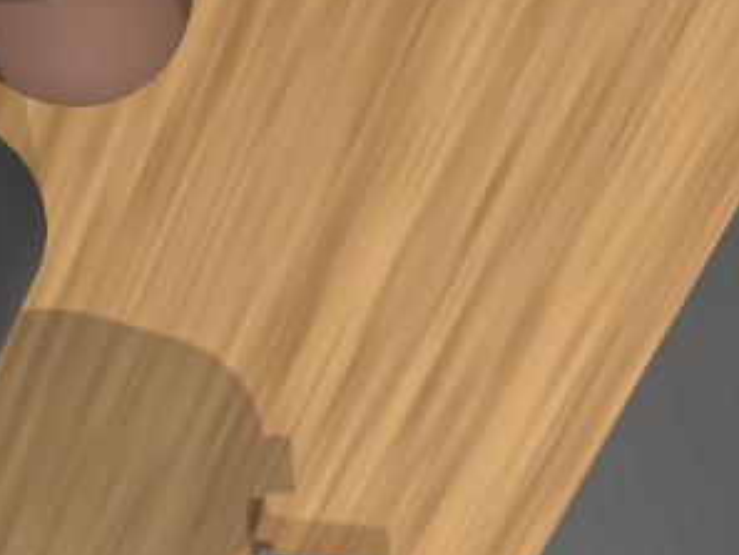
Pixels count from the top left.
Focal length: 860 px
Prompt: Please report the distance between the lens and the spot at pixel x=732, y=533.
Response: Roughly 1028 mm

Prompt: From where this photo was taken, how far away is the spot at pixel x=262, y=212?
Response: Roughly 182 mm

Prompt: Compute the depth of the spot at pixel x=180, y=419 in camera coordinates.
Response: Roughly 187 mm

